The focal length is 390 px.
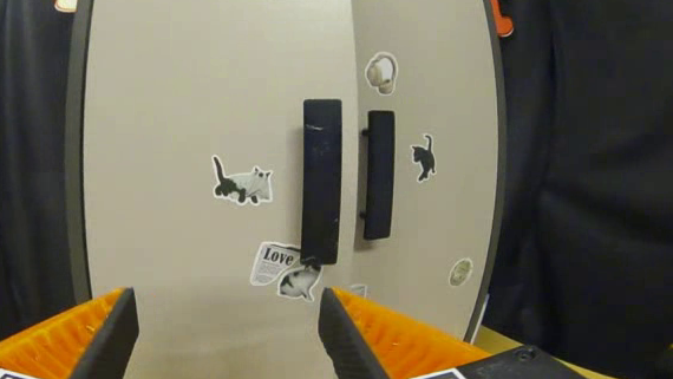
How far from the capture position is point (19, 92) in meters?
0.658

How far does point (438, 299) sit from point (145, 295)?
383 mm

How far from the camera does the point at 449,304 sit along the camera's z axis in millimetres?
519

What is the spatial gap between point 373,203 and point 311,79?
14.2 centimetres

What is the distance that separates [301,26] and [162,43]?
122 mm

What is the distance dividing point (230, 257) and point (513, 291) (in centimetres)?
132.9

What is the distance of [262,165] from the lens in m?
0.297

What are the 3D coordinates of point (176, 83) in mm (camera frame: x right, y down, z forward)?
(-130, -99, 277)

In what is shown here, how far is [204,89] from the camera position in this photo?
0.281 meters

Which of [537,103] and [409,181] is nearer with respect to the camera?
[409,181]

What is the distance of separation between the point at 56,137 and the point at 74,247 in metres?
0.654

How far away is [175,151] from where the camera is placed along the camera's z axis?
0.284 meters

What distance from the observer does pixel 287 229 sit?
0.307 metres

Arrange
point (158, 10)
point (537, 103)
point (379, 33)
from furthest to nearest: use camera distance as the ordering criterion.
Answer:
point (537, 103) > point (379, 33) > point (158, 10)

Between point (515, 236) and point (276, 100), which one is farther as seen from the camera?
point (515, 236)

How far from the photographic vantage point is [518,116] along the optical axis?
1102 mm

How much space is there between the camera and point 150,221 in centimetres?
28.7

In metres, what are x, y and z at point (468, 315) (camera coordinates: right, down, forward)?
(0.218, 0.227, 0.541)

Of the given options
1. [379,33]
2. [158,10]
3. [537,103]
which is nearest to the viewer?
[158,10]

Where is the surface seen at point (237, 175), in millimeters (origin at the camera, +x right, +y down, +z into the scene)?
(-79, -12, 295)

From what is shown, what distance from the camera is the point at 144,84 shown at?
273 millimetres

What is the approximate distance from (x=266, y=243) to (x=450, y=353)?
0.722 feet

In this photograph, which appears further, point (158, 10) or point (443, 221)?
point (443, 221)
